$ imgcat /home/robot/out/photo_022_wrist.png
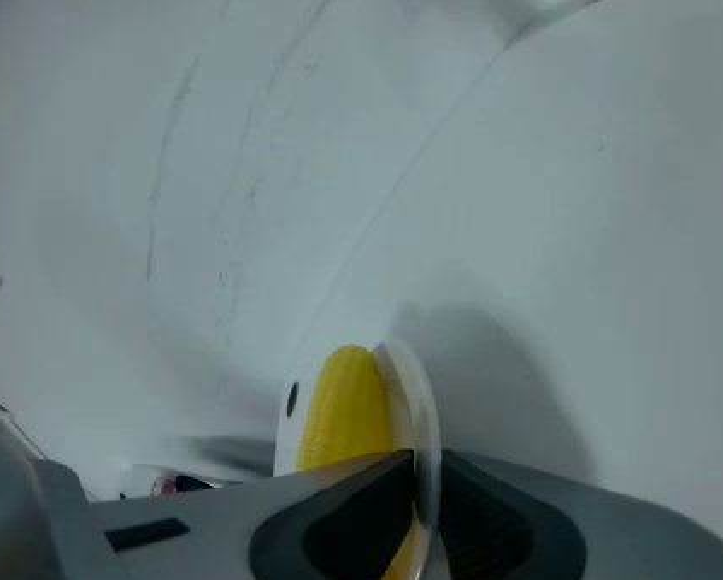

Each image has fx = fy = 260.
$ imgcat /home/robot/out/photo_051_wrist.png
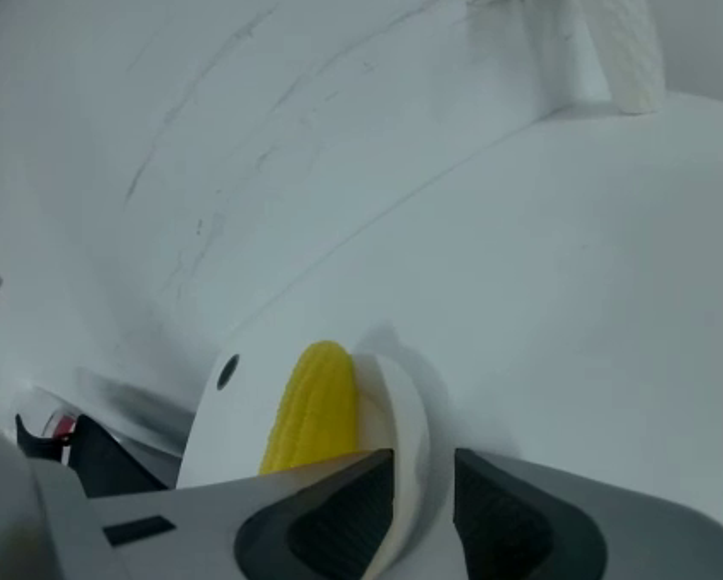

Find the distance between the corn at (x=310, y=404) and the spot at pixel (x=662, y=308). 195 mm
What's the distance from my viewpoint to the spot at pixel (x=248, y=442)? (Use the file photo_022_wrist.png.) 799 mm
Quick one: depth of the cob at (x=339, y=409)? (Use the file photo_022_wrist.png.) 132 mm
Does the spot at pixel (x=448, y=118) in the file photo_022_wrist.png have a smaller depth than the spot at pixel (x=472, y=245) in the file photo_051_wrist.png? no
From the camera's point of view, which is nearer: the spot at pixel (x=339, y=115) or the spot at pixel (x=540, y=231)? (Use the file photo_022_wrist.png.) the spot at pixel (x=540, y=231)
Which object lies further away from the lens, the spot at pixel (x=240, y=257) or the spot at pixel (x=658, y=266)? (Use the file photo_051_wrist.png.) the spot at pixel (x=240, y=257)
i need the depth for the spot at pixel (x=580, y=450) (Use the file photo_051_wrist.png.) 67 mm
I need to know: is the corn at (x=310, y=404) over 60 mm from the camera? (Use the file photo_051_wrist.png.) yes
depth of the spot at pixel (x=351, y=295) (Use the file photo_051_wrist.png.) 292 mm
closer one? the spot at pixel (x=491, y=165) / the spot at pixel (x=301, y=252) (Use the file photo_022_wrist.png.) the spot at pixel (x=491, y=165)
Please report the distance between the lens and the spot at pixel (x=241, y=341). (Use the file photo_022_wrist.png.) 530 mm
